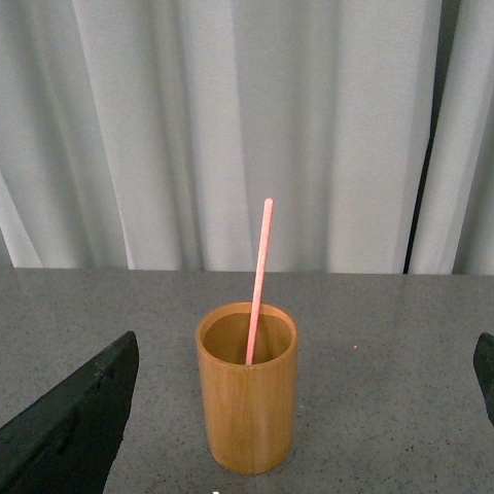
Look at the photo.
1. Give your best guess for how wide the holder is. Tell me briefly.
Around 7.6 centimeters across.
2. From where this photo was taken, how far away is the holder? Tell me briefly.
31.5 centimeters from the camera.
3. Please, the length of the holder? Tell me briefly.
It measures roughly 14.7 centimeters.
